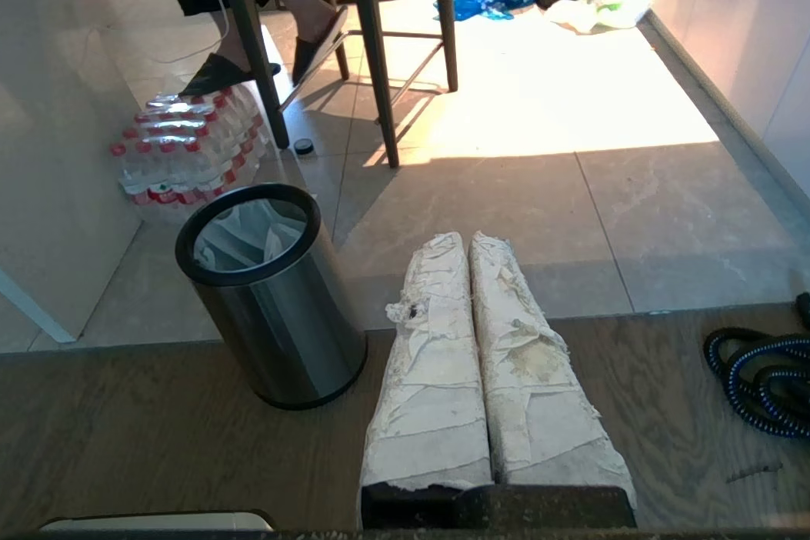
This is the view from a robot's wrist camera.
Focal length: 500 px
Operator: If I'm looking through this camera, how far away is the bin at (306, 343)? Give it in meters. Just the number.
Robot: 0.751
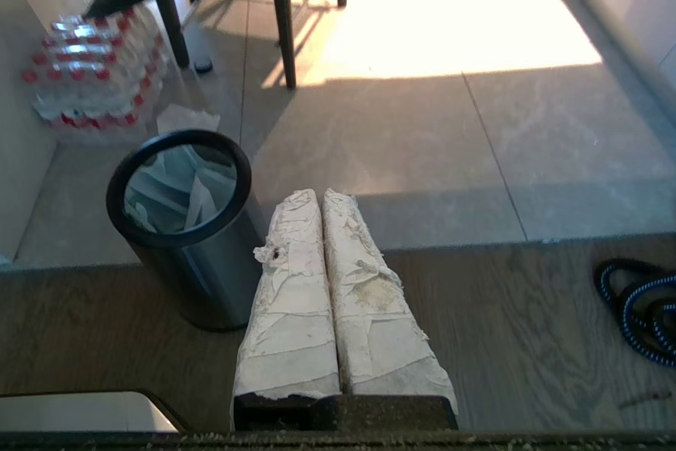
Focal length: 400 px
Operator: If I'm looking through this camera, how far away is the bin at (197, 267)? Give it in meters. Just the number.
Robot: 0.559
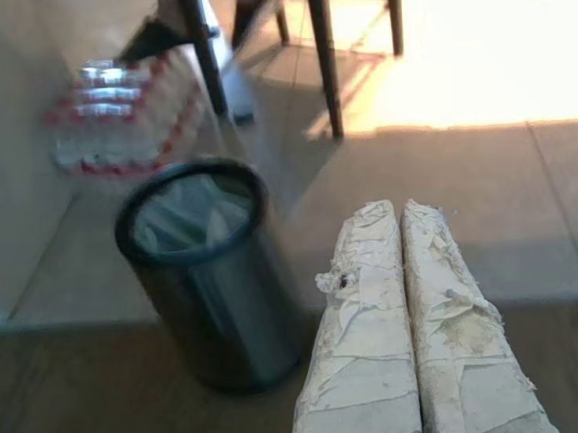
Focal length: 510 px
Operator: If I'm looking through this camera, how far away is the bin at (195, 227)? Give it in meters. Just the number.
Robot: 0.770
